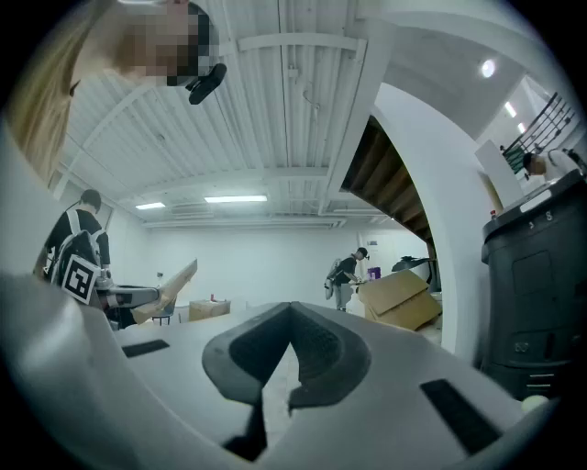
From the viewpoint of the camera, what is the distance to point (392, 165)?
1527 mm

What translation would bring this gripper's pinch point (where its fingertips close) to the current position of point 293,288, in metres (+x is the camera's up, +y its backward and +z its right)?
(-1.237, -3.007, 0.022)

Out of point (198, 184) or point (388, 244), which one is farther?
point (388, 244)

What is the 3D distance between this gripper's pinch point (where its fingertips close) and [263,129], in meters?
2.026

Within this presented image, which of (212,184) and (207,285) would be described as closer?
(212,184)

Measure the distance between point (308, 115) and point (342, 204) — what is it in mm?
2100

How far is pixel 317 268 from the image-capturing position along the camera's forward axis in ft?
10.718

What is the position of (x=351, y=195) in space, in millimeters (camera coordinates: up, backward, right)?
(725, -2426, 1112)

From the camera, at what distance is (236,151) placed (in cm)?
182.8

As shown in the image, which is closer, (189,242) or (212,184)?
(212,184)

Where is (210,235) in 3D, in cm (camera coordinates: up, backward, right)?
(-4.9, -356.9, -230.8)

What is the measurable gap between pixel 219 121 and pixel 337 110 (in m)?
1.458

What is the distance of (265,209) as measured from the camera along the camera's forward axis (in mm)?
3509

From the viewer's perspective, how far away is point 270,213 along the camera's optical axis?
12.015 feet

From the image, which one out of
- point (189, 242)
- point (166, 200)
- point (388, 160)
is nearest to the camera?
point (388, 160)

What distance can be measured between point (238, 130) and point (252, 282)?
9.968ft

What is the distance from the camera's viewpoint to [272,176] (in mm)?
2097

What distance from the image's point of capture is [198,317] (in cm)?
215.8

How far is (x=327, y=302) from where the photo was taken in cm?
298.8

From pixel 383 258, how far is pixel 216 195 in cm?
444.0

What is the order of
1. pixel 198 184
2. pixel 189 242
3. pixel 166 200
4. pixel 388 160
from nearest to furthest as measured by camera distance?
1. pixel 388 160
2. pixel 198 184
3. pixel 166 200
4. pixel 189 242

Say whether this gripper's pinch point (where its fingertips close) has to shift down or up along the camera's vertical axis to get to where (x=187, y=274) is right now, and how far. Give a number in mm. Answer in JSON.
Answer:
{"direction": "down", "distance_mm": 48}

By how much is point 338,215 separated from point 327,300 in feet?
6.611

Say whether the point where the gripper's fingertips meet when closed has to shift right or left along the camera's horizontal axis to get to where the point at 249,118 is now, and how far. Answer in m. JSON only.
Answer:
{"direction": "left", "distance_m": 0.477}

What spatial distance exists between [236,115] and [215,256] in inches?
126.22

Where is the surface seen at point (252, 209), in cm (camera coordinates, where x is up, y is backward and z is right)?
(62.3, -348.7, -103.2)

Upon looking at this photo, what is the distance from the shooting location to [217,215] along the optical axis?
3371 mm
